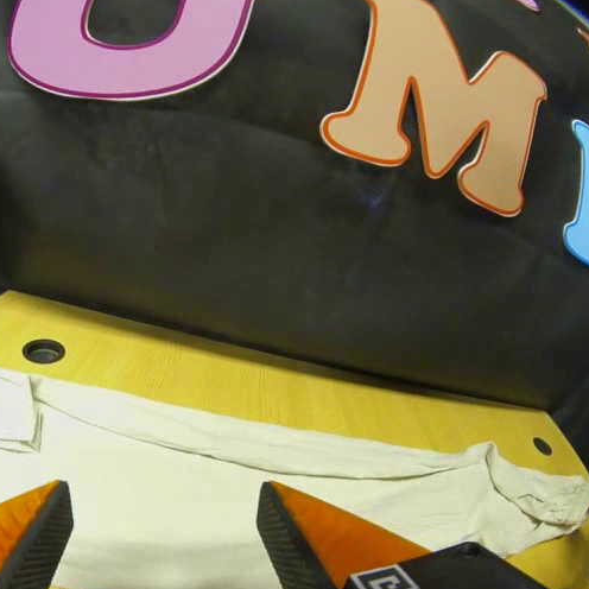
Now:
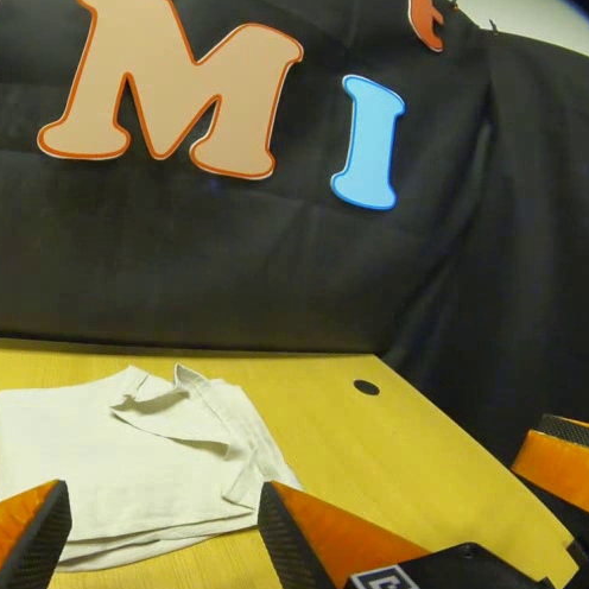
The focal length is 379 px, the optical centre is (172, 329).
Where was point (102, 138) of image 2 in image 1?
[386, 142]
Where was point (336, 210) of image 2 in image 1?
[562, 261]
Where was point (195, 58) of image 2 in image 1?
[467, 77]
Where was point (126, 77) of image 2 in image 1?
[410, 82]
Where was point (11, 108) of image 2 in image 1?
[285, 86]
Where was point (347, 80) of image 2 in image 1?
[575, 124]
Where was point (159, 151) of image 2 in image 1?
[434, 168]
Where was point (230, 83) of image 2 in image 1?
[496, 111]
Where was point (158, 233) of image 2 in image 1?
[414, 254]
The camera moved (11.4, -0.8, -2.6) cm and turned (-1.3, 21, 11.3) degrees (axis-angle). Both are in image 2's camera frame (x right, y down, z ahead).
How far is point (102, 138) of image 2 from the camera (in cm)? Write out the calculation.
In image 1: (386, 142)
Lens distortion: too large to triangulate
Estimated depth ≈ 34.2 cm
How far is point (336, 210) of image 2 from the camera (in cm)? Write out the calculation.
In image 1: (562, 261)
Lens distortion: too large to triangulate
Estimated depth ≈ 46.5 cm
